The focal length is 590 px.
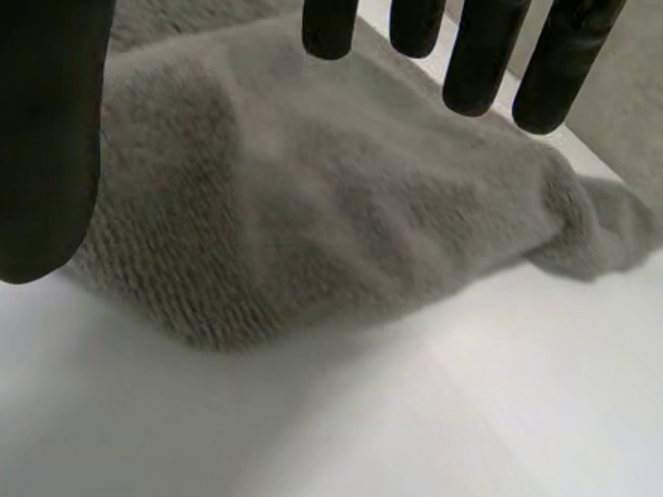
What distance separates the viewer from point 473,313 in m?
0.274

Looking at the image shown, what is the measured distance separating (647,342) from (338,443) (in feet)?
0.895

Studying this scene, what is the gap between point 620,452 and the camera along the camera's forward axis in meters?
0.269

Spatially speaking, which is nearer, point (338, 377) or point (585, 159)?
point (338, 377)

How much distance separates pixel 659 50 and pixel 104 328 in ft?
2.249

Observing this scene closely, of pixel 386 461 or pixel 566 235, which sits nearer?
pixel 386 461

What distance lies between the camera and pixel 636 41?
652 millimetres

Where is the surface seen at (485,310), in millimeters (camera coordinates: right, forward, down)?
(73, 282, 29)

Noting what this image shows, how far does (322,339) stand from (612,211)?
0.288 meters

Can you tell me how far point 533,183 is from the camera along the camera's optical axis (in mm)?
318

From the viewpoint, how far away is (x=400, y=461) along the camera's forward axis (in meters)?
0.194

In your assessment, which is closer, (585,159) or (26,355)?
(26,355)

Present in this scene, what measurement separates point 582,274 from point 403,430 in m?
0.225

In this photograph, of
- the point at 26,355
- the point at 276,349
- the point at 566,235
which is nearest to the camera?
the point at 26,355

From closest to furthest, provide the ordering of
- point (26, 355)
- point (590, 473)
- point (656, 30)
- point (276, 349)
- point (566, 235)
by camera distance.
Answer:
point (26, 355), point (276, 349), point (590, 473), point (566, 235), point (656, 30)

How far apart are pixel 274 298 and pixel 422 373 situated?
0.071 meters

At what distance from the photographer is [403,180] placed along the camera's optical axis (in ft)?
0.868

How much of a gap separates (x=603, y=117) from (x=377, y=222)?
555mm

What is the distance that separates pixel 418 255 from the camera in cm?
24.9

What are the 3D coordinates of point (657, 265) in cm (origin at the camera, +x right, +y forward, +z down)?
(28.2, 51.3, 1.5)

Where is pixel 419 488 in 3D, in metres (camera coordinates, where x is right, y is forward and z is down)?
(0.028, 0.191, 0.076)

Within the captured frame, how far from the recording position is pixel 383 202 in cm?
25.3

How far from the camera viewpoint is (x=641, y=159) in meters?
0.673
